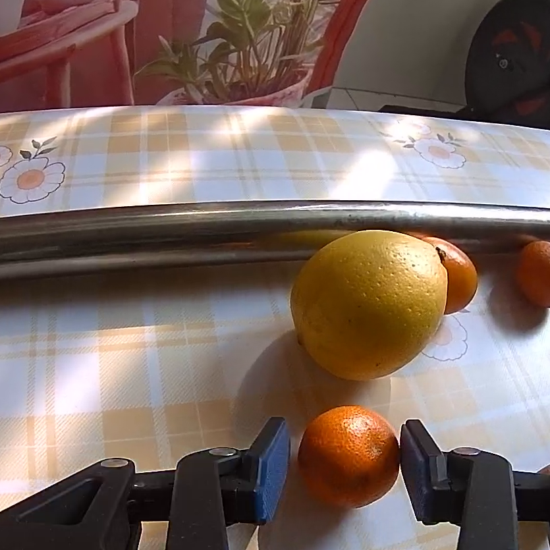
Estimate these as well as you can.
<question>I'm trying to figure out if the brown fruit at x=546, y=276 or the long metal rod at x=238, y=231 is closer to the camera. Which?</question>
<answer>The long metal rod.</answer>
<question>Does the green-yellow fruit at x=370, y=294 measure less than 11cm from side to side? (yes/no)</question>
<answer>Yes.</answer>
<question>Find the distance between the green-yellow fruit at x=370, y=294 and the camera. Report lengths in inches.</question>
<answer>6.6in.</answer>
